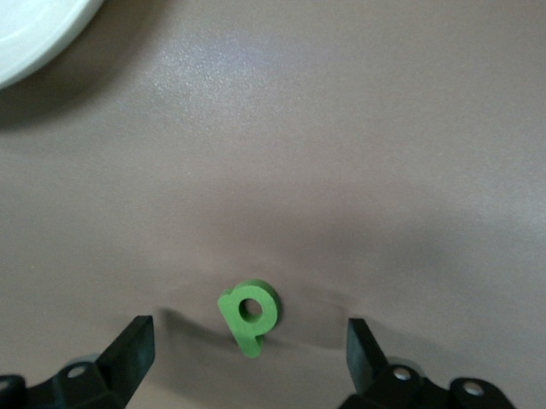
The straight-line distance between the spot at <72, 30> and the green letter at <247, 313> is 5.3 inches.
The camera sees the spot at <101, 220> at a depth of 6.1 inches.
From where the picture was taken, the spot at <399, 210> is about 5.6 inches away.
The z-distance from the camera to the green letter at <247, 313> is 6.0 inches.
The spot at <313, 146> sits 5.6 inches from the camera.
